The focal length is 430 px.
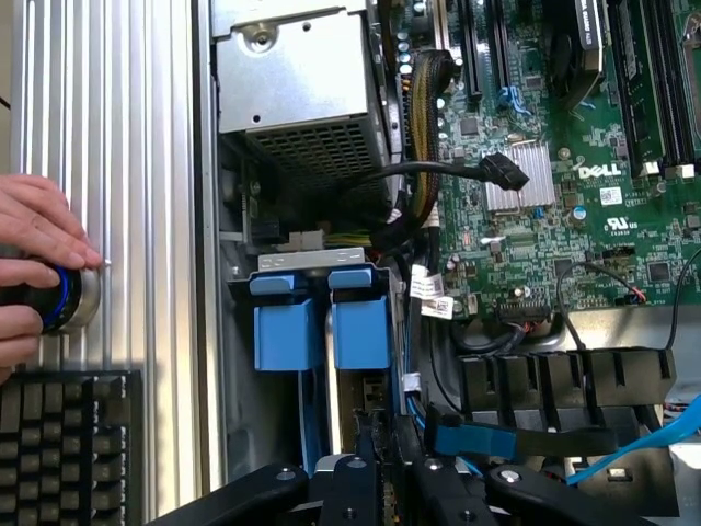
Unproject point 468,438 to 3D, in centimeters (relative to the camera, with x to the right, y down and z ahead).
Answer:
(3.6, 5.3, 13.2)

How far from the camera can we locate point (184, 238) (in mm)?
363

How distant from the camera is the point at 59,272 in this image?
0.342m

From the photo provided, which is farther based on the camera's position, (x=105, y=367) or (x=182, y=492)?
(x=105, y=367)

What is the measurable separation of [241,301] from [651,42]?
310 mm

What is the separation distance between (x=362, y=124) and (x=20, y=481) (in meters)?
0.365

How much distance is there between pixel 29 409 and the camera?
1.073ft

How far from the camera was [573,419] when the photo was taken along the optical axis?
20.9 cm

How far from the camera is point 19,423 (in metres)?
0.327

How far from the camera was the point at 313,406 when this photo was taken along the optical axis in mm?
194

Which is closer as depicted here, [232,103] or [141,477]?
[232,103]

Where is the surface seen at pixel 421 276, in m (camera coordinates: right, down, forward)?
(0.041, 0.005, 0.246)

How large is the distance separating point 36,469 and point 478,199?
1.252 ft

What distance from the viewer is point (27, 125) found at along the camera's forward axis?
0.399 meters

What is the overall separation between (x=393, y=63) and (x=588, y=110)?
0.464ft

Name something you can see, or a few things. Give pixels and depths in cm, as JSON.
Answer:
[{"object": "round knob", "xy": [72, 297], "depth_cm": 34.6}, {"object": "keyboard", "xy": [65, 449], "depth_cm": 31.7}, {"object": "disk", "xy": [362, 328], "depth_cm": 17.0}]

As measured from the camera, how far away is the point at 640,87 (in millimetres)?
276

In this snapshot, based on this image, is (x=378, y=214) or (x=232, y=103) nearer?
(x=232, y=103)
